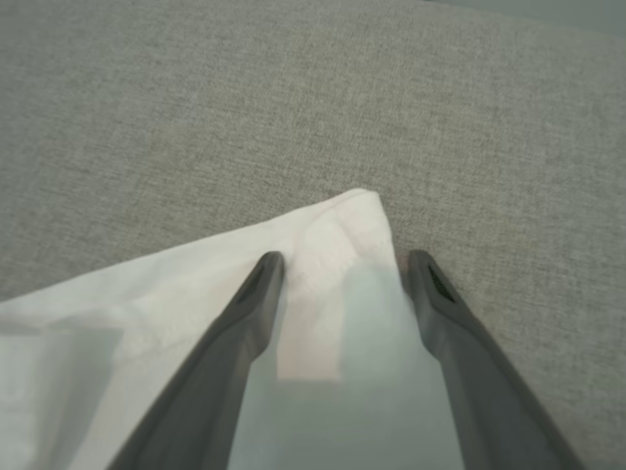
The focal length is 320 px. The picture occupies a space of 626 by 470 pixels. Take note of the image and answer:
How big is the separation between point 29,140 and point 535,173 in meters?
0.20

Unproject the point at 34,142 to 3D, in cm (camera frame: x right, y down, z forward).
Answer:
(-11.3, -3.8, 13.2)

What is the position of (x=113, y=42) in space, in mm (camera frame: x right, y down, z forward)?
(-89, -86, 143)

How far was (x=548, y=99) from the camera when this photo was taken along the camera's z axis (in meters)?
0.12

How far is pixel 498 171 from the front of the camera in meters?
0.12

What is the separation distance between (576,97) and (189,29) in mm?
170

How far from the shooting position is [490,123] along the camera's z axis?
122 mm

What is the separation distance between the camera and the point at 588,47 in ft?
0.42

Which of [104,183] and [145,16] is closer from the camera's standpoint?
[104,183]

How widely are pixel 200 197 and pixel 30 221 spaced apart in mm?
66

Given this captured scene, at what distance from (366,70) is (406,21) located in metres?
0.04

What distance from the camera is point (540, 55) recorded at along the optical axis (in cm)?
13.1

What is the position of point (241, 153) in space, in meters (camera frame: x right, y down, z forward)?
(-0.028, -0.032, 0.126)

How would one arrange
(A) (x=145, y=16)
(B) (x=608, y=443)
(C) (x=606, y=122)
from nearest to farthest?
(B) (x=608, y=443)
(C) (x=606, y=122)
(A) (x=145, y=16)

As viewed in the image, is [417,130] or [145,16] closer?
[417,130]

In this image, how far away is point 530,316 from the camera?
0.10 metres

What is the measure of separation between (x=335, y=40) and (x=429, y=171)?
75 mm

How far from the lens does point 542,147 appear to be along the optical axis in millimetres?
117

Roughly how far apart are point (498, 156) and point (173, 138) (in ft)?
0.41

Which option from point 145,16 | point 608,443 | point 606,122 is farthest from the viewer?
point 145,16

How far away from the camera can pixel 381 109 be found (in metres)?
0.13

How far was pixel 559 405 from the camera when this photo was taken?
93 millimetres

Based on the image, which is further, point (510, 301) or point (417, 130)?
point (417, 130)
